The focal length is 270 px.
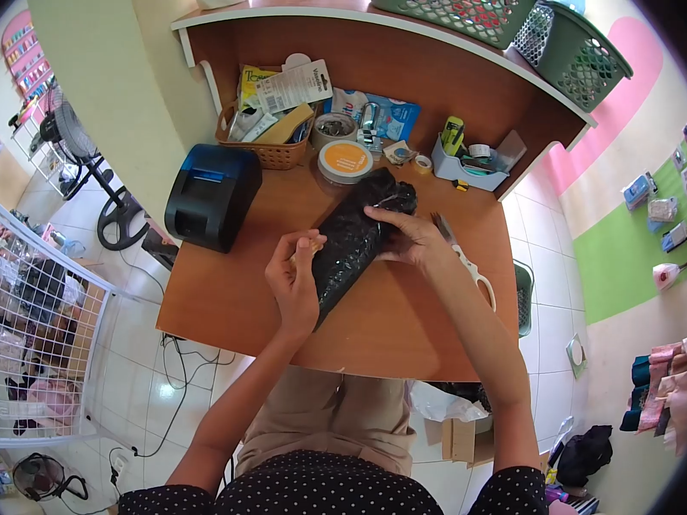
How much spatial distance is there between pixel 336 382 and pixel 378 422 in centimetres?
13.5

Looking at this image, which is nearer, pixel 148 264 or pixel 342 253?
pixel 342 253

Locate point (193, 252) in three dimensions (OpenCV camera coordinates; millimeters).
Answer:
(-233, -10, 367)

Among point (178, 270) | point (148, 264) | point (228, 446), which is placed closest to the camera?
point (228, 446)

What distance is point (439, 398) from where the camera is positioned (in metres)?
0.659

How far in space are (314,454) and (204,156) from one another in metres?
0.455

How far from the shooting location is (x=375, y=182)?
37.2cm

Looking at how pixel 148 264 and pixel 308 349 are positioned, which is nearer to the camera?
pixel 308 349

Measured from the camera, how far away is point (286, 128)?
1.347 feet

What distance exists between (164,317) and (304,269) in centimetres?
24.1

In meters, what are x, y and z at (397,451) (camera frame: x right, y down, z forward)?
(0.115, 0.376, 0.406)

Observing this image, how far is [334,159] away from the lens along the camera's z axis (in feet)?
1.319

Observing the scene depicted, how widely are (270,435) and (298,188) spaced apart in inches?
18.17

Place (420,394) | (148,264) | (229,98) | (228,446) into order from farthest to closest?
(148,264) > (420,394) > (229,98) > (228,446)

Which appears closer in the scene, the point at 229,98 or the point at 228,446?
the point at 228,446

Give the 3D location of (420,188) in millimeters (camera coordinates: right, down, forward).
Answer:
(152, -135, 488)

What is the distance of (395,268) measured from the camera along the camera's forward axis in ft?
1.330

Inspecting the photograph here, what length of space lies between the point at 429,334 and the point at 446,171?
309 millimetres

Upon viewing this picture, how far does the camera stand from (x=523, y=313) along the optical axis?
65.6 cm

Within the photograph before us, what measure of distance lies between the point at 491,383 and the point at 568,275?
1.776m

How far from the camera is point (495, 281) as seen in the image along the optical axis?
0.412 meters

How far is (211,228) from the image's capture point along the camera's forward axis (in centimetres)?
33.3

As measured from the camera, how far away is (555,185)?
1.650 meters
